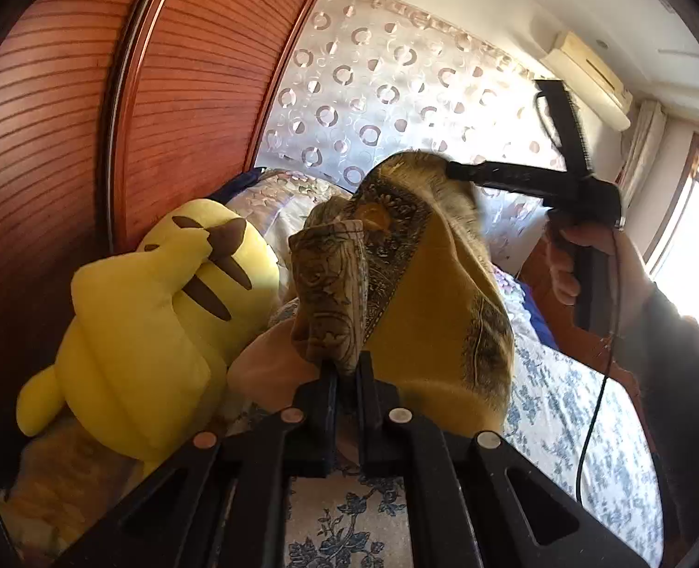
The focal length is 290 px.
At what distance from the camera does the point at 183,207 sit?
1.126 feet

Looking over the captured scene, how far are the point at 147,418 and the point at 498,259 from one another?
2.356m

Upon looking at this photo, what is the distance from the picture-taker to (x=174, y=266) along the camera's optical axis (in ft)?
0.843

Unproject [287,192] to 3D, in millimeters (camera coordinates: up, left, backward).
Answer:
(350, 238, -1032)

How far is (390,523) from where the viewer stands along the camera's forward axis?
11.3 cm

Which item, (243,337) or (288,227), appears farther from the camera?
(288,227)

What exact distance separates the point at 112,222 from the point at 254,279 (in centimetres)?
35.6

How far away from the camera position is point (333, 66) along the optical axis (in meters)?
1.457

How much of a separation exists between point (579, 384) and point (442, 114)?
182.6 cm

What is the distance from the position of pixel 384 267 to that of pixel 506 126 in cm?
202.7

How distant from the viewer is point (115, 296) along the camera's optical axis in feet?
0.618

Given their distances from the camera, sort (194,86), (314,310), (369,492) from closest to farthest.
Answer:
(314,310)
(369,492)
(194,86)

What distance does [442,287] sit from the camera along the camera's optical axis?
7.09 inches

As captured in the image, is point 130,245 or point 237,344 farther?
point 130,245

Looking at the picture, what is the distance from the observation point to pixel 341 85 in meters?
1.533

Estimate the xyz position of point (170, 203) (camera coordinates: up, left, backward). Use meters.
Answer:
(0.206, 0.454, -0.599)

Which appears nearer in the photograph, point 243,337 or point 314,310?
point 314,310

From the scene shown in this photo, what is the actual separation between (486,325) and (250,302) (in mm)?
280

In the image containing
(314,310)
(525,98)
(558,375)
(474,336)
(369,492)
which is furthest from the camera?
(525,98)

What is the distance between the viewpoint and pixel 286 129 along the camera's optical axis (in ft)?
5.664

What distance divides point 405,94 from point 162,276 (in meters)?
1.860

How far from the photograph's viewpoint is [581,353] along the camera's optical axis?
1.239 metres

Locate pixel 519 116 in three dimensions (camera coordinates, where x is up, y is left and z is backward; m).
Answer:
(1.172, -1.187, -1.468)
